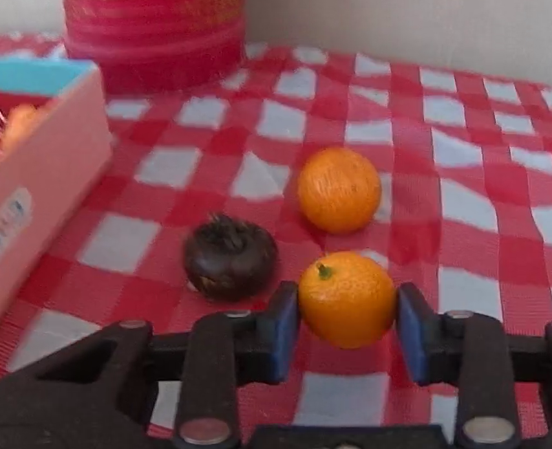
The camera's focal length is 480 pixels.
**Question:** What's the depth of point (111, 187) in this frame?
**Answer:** 25.4 cm

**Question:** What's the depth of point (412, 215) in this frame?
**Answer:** 23.6 cm

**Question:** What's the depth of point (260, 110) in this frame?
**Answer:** 32.1 cm

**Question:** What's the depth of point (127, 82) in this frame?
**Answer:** 32.6 cm

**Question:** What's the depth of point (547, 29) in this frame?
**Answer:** 37.5 cm

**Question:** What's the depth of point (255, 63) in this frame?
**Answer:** 38.5 cm

